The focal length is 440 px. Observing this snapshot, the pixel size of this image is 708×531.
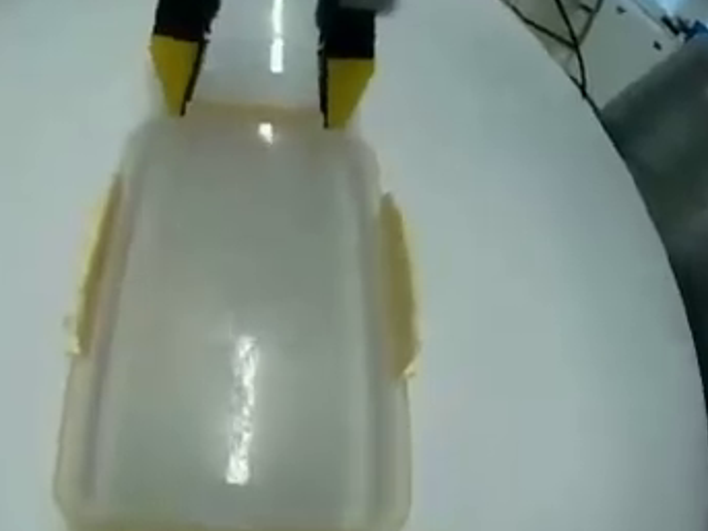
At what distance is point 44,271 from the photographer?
0.13 metres

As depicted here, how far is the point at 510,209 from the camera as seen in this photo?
225 millimetres

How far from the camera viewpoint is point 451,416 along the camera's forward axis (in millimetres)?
150

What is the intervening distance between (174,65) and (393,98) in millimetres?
134

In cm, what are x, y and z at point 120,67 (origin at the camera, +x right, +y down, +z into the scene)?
(-12.7, -12.8, 21.7)

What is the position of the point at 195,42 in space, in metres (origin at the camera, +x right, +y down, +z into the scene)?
(-0.059, -0.098, 0.160)

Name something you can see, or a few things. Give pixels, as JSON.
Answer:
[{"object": "clear plastic food container", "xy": [238, 354]}]

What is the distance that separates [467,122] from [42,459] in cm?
28.0

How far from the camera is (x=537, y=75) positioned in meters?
0.36

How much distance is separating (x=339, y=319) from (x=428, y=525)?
7.7 centimetres

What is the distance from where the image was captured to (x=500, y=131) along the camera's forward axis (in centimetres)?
27.1

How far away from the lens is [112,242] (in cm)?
14.2

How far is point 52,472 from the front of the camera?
3.86 inches

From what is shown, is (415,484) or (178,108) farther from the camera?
(178,108)

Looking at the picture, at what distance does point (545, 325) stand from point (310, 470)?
12.9 centimetres

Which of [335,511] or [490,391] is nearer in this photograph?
[335,511]

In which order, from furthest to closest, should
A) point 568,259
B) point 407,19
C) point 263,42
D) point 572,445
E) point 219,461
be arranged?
point 407,19 → point 263,42 → point 568,259 → point 572,445 → point 219,461

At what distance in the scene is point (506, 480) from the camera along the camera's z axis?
143 mm
